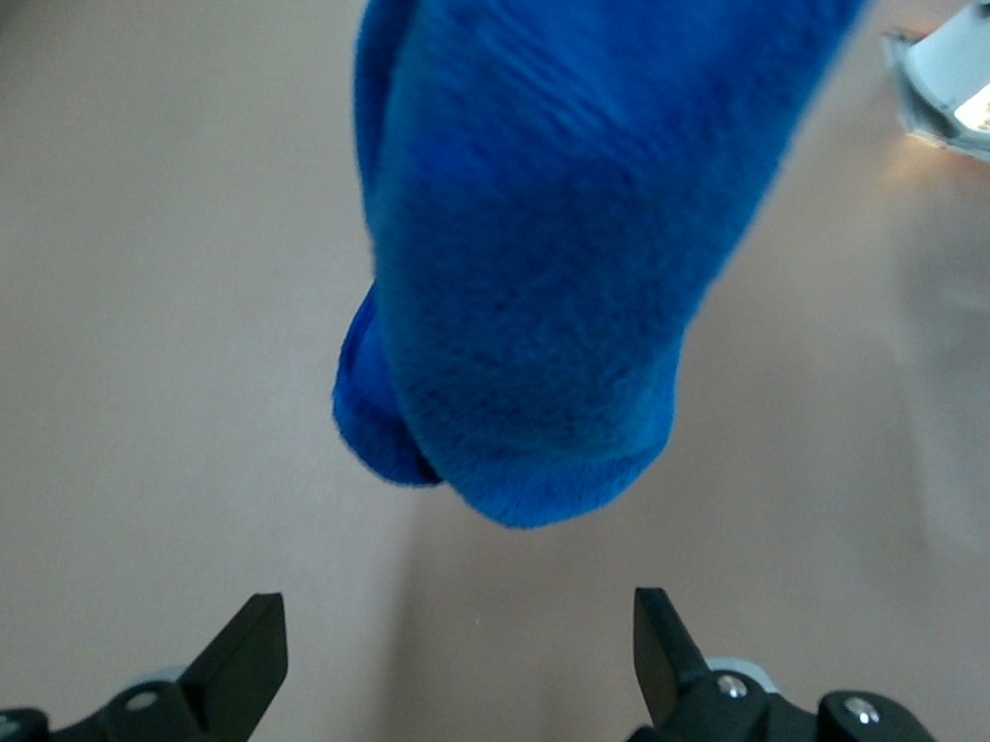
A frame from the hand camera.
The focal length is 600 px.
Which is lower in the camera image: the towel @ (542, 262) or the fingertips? The fingertips.
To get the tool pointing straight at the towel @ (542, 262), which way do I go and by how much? Right: 0.7 inches, then up: 3.5 inches.
